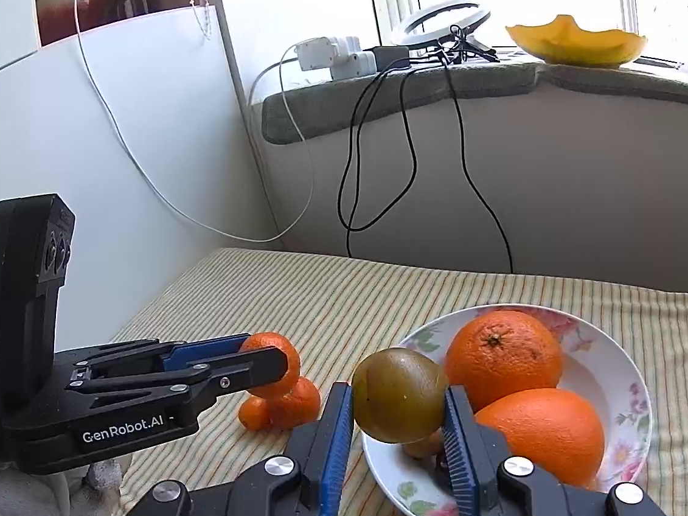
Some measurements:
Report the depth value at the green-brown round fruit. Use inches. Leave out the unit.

4.2

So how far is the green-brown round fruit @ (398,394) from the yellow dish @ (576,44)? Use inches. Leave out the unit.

16.8

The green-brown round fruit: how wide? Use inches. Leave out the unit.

1.1

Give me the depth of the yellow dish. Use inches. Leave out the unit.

12.2

